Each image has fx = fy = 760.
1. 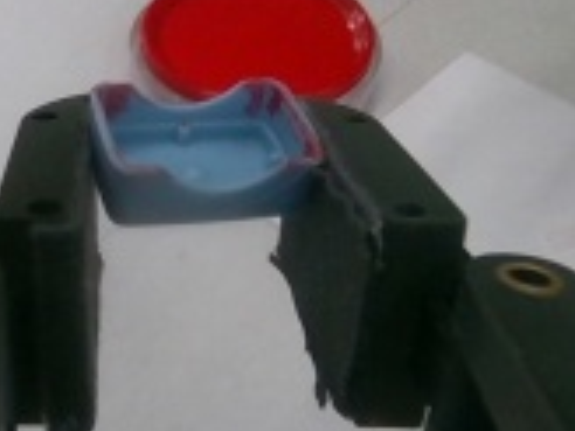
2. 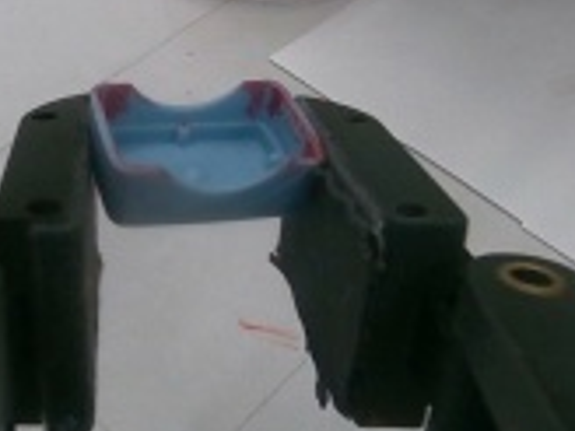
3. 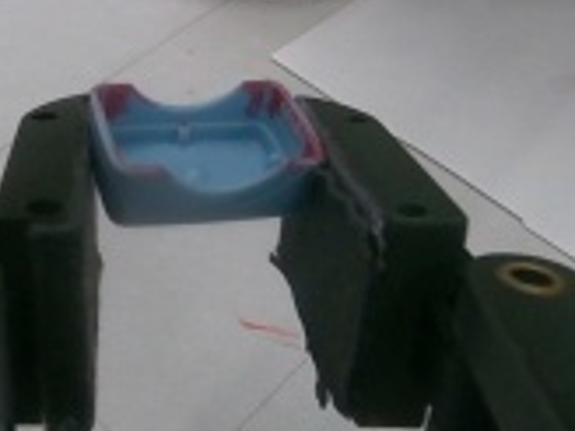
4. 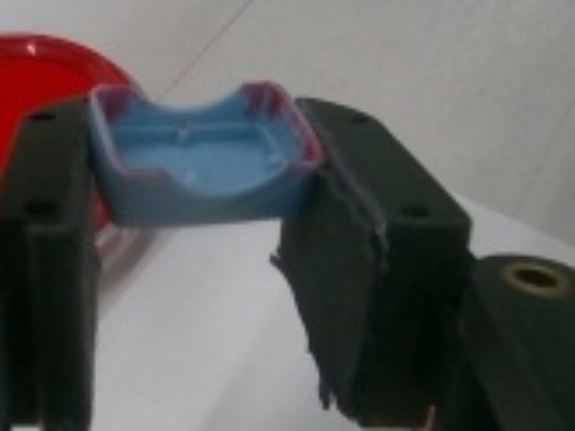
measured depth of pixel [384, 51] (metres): 0.221
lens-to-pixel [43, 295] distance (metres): 0.073
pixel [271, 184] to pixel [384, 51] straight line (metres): 0.146
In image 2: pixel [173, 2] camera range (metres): 0.231
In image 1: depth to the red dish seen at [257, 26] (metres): 0.254
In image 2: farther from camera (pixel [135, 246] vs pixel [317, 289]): pixel [135, 246]
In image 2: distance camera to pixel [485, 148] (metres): 0.211
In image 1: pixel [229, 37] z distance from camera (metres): 0.249
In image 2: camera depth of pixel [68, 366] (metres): 0.083
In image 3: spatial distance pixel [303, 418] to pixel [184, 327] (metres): 0.031
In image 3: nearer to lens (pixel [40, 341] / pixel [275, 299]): pixel [40, 341]
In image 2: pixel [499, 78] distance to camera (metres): 0.229
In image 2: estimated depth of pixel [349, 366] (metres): 0.093
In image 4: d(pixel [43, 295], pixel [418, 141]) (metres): 0.142
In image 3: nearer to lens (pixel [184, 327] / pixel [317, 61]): pixel [184, 327]
